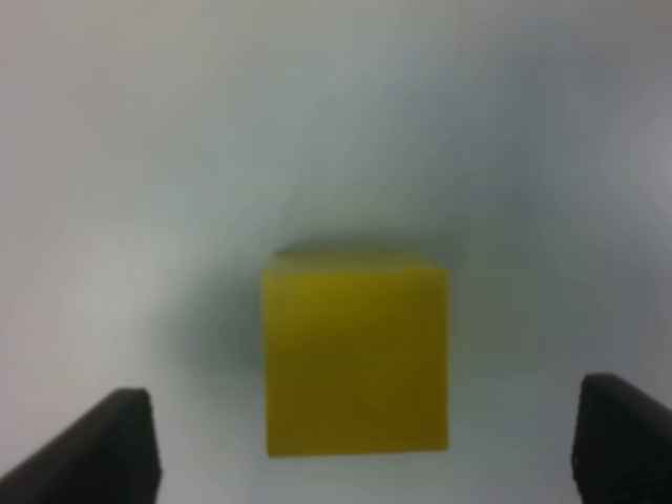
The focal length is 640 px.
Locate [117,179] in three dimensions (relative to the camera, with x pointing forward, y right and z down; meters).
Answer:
(0.173, -0.059, -0.020)

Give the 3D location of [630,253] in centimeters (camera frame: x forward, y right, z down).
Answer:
(18.0, 8.1, 0.0)

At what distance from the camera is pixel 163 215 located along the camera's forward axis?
174 mm

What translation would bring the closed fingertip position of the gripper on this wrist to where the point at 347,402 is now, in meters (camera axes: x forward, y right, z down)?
(0.017, -0.001, 0.002)

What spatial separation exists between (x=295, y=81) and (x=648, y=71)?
9.6 centimetres

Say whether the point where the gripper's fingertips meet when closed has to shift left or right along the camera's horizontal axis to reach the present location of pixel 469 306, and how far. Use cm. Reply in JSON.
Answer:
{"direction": "right", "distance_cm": 3.4}

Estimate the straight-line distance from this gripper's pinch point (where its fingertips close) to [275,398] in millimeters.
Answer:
22

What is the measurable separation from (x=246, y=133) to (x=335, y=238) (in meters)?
0.04

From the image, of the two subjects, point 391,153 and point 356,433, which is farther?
point 391,153

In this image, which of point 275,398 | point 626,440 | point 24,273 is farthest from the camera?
point 24,273

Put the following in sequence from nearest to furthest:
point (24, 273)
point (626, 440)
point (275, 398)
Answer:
point (626, 440), point (275, 398), point (24, 273)

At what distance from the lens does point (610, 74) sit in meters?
0.18

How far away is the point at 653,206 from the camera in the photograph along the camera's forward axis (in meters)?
0.18

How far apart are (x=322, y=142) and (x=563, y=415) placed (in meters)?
0.10

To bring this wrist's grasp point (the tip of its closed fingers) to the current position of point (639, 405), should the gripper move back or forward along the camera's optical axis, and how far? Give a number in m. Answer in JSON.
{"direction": "back", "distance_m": 0.019}

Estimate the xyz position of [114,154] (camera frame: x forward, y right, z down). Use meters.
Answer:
(0.173, -0.060, -0.026)

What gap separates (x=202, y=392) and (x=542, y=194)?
109 millimetres

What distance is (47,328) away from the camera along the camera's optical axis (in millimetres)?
175

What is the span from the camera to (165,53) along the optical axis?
171 mm

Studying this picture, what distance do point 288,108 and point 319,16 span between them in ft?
0.08

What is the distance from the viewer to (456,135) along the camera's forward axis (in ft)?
0.58

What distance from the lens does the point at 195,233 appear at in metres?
0.17

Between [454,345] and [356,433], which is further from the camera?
[454,345]

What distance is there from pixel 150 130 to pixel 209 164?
0.02 metres

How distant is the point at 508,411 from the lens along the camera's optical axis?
182 mm

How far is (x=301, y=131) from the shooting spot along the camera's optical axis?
0.17 m

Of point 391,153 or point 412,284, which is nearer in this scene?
point 412,284
